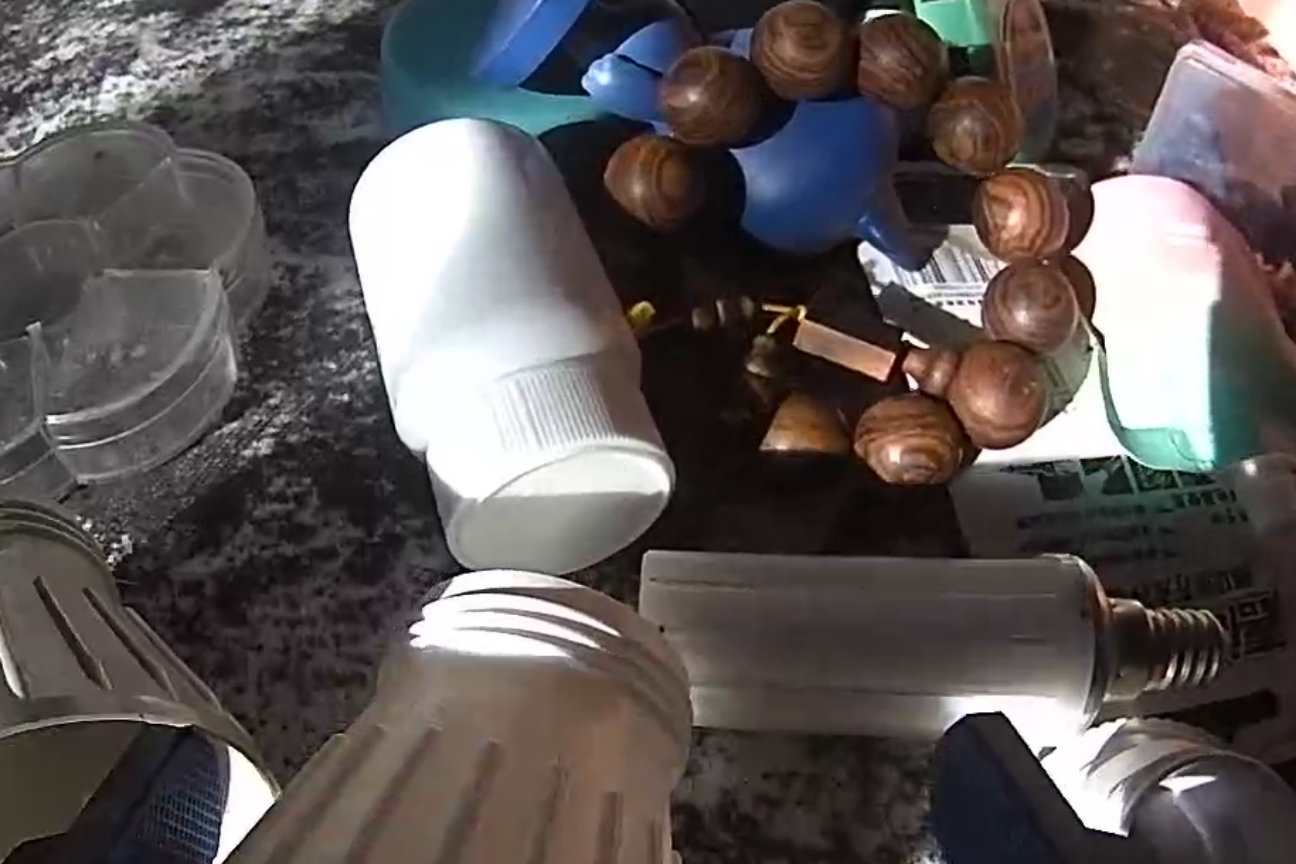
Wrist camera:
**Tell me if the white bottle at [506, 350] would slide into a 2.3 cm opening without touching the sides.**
No.

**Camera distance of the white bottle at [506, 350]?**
15.8 cm from the camera.

